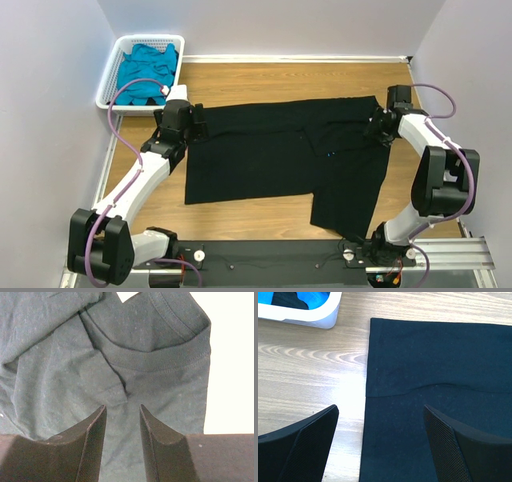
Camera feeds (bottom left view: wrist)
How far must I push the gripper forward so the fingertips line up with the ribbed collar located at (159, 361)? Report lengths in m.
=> ~0.045 m
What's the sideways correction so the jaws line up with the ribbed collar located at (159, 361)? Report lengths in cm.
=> Right 3.8 cm
